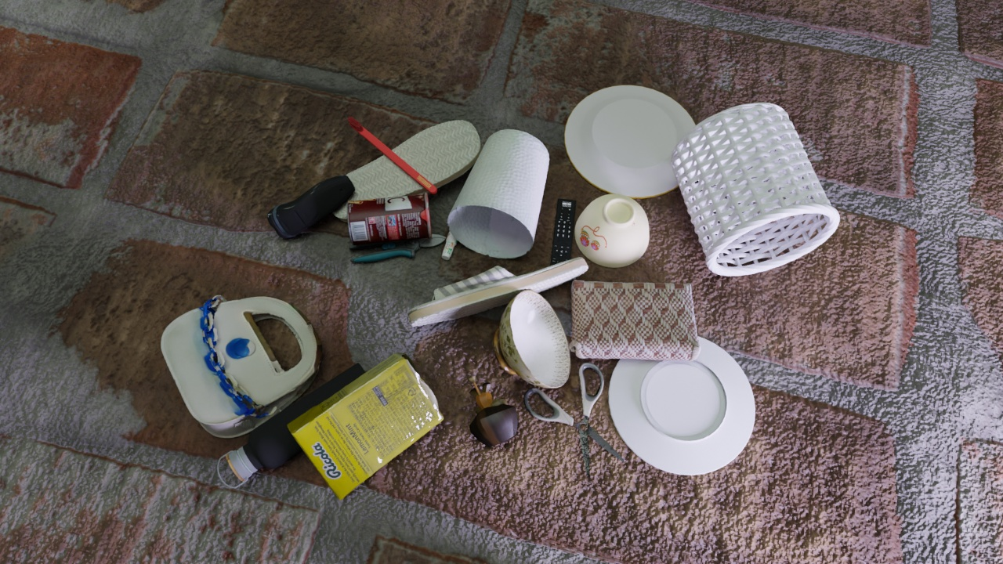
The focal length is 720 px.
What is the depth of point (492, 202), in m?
1.04
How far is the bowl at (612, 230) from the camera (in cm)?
110.7
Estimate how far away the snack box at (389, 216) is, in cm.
108.9
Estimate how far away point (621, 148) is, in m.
1.20
